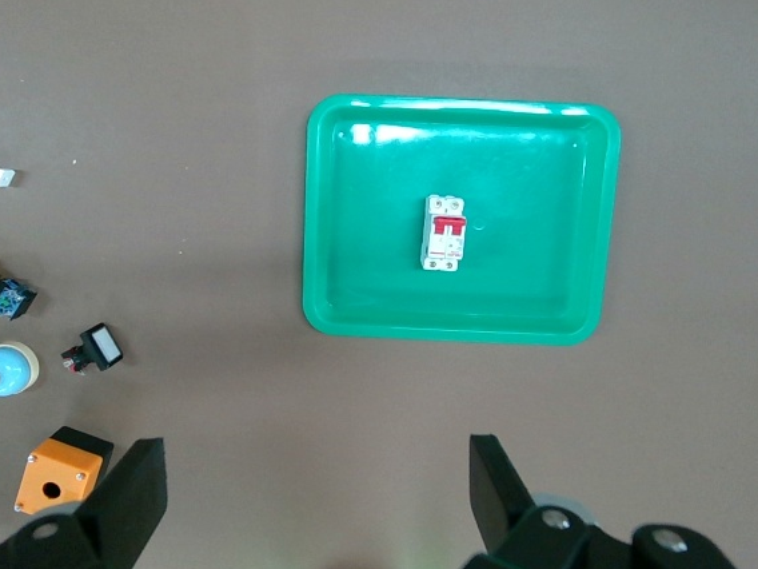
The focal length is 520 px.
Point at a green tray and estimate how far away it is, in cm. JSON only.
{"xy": [530, 167], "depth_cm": 57.3}
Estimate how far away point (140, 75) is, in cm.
57.0
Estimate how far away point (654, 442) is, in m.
0.62
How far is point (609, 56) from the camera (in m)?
0.55
